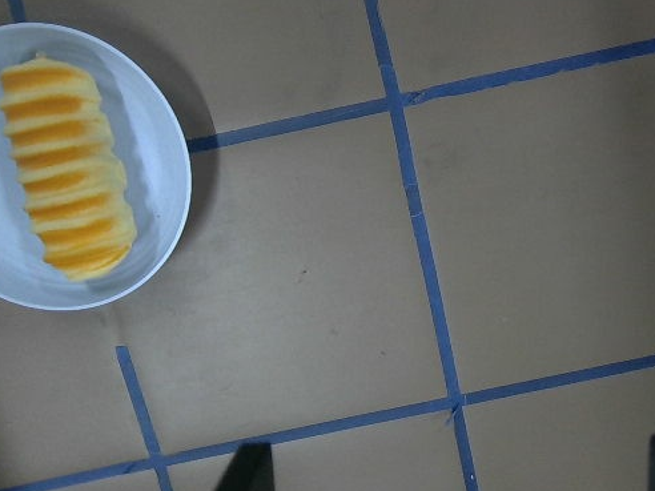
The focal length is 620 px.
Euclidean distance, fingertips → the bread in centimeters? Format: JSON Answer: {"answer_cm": 36.0}
